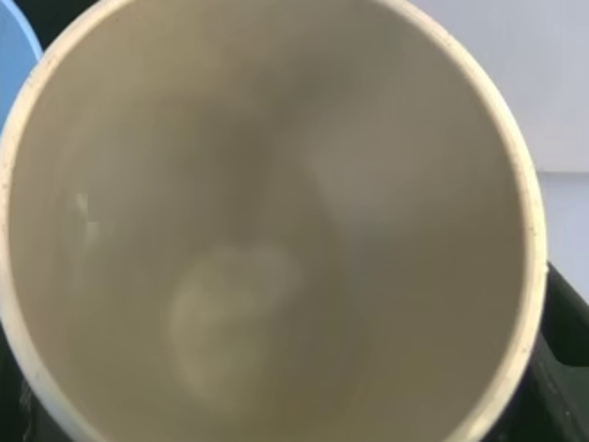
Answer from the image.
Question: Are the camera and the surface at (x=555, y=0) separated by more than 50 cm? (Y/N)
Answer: N

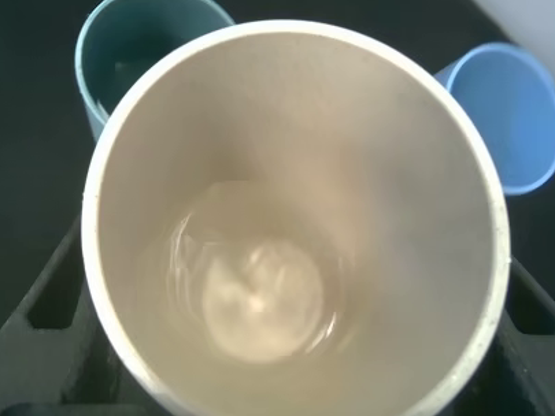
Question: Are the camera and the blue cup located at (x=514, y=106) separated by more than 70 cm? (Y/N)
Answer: N

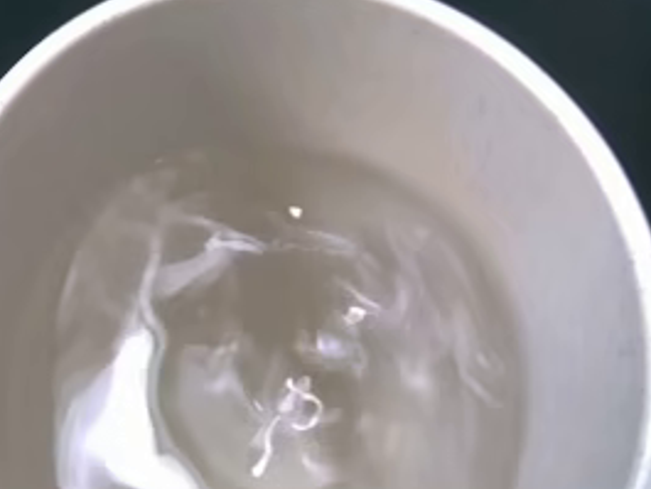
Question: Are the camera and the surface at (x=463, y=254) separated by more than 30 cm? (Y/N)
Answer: N

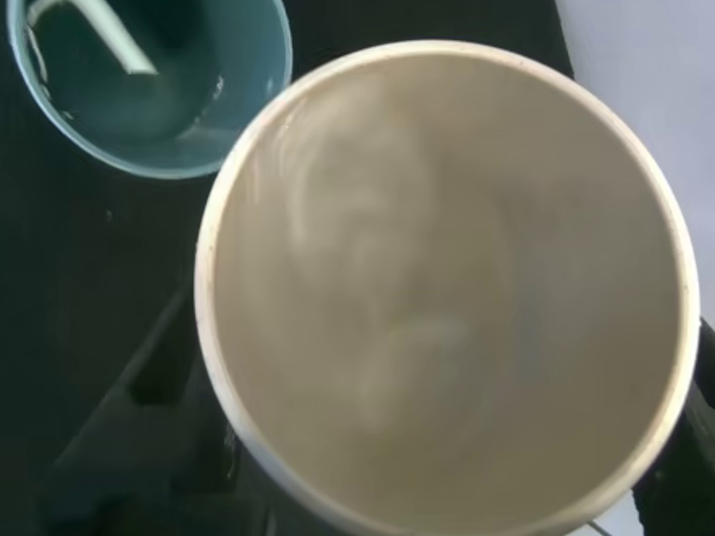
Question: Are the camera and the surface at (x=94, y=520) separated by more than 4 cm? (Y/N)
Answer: Y

